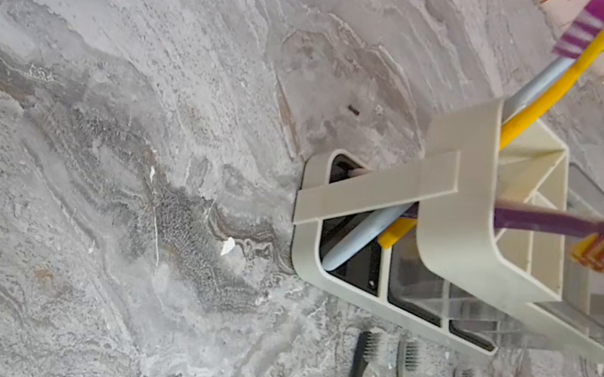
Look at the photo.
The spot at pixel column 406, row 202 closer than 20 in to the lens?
Yes.
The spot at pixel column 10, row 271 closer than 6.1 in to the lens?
No.
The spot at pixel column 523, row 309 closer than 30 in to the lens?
Yes.
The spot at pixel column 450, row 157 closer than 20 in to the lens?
Yes.
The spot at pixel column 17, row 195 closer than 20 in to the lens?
Yes.
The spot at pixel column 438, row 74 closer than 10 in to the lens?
No.
